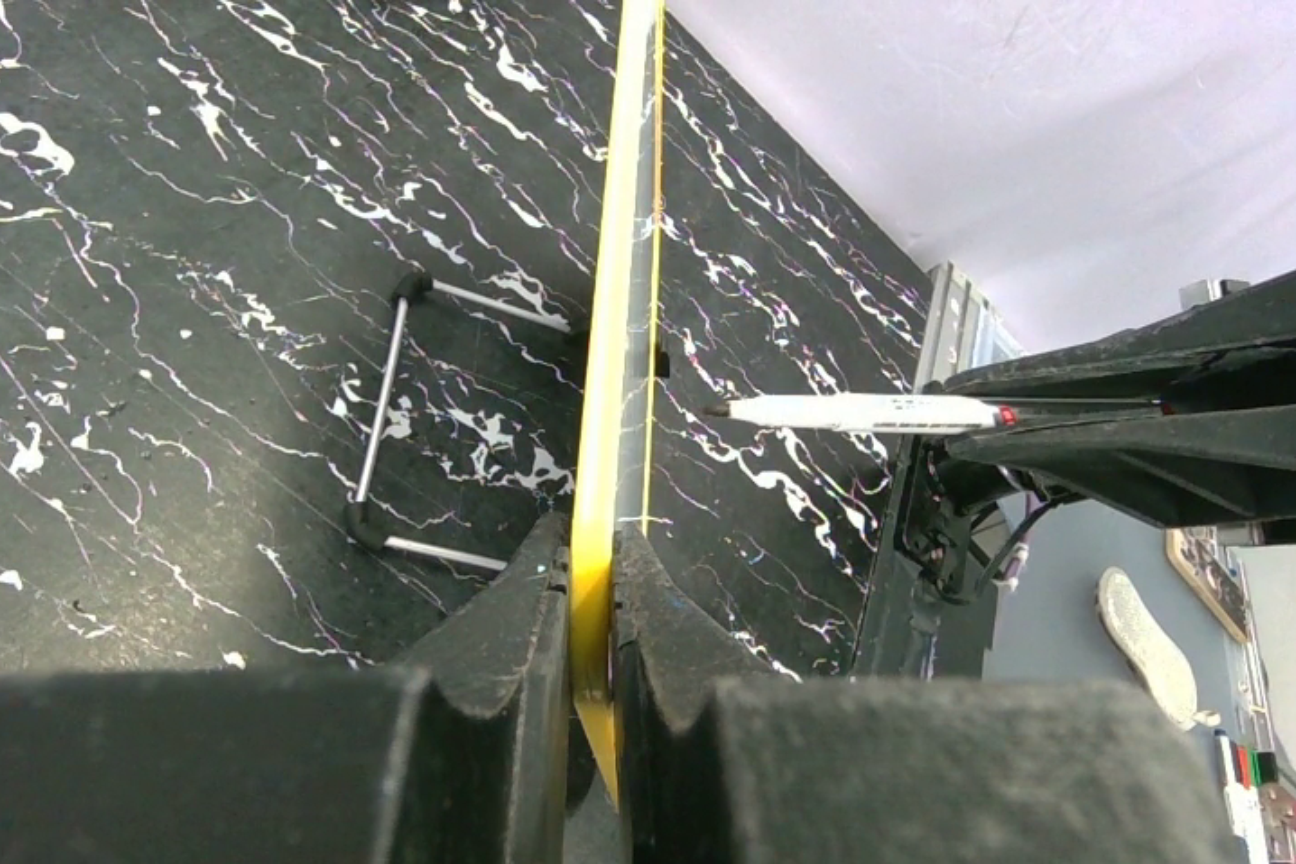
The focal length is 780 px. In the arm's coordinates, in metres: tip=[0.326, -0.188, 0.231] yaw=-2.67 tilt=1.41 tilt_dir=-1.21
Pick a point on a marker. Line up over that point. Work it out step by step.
Marker: pixel (861, 412)
Going straight down, the gripper lands at: (290, 703)
Offset right in the image ≈ 0.075 m
Offset up in the image ≈ 0.046 m
Image right, in the arm's axes = (cos(yaw), sin(yaw)) = (cos(-2.67), sin(-2.67)) = (-0.891, -0.454)
Image up, in the arm's axes = (-sin(yaw), cos(yaw)) = (0.454, -0.891)
Move = offset right * image right + offset up * image up = 0.075 * (-0.891, -0.454) + 0.046 * (0.454, -0.891) = (-0.046, -0.075) m
Goal = tip + move = (0.326, -0.188) + (-0.046, -0.075) = (0.280, -0.263) m
Distance to move = sqrt((-0.046)^2 + (-0.075)^2) = 0.088 m
Lined up before moving (within 0.02 m)? 0.088 >= 0.02, so no
